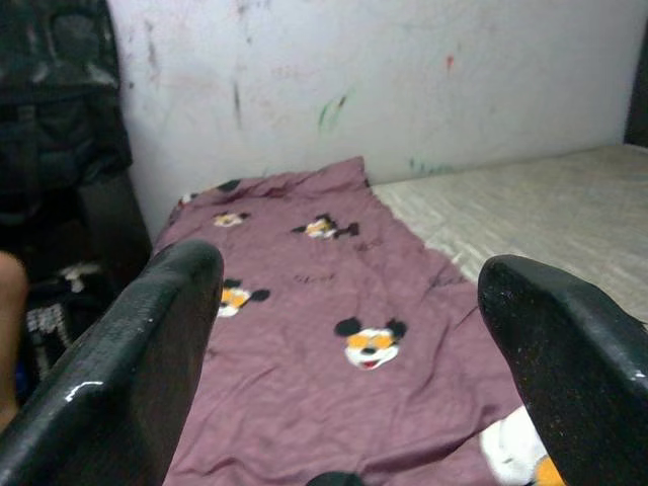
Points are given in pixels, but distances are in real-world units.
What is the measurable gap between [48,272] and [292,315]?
671mm

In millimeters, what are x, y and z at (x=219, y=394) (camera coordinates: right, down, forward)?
(-159, 222, 602)

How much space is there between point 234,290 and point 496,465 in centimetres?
58.6

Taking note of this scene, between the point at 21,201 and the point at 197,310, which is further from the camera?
the point at 21,201

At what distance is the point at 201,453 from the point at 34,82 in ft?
3.69

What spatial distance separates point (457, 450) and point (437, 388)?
0.406 feet

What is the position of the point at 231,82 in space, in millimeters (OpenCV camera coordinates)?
(-295, -489, 1255)

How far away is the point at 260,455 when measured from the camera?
0.50m

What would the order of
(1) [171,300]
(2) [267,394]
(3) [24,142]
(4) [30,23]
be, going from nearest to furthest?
(1) [171,300] → (2) [267,394] → (3) [24,142] → (4) [30,23]

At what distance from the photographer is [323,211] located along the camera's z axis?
1.18 meters

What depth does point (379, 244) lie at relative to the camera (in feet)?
3.18

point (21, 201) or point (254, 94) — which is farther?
point (254, 94)

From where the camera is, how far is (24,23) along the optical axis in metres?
1.09

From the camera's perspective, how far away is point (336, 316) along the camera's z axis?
0.75 m

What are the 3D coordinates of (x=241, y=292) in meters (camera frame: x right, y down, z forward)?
(-0.177, 0.101, 0.846)

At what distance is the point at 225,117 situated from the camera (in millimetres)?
1290

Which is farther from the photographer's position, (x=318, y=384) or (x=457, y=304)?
(x=457, y=304)

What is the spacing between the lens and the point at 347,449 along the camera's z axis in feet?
1.60

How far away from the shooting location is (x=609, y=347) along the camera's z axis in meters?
0.06

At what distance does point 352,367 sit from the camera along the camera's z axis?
0.63 meters

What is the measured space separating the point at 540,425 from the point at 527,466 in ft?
1.37

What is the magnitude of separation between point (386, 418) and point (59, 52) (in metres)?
1.25

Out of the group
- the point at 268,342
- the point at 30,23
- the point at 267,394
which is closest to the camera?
the point at 267,394
